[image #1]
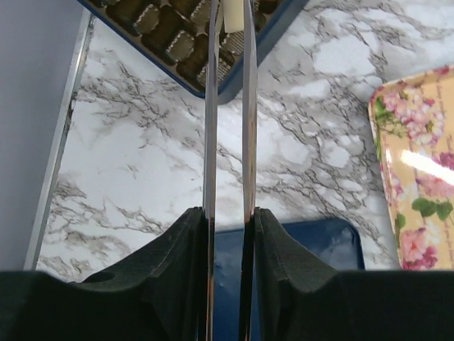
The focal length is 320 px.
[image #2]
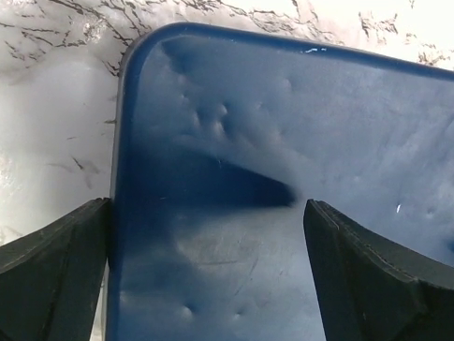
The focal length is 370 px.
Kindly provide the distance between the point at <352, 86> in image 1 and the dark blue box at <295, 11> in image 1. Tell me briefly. Around 9.1 cm, point to point.
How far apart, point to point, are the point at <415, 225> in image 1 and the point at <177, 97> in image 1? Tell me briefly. approx 27.8 cm
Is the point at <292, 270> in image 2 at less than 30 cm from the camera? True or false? True.
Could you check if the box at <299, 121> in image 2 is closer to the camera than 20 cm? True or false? True.
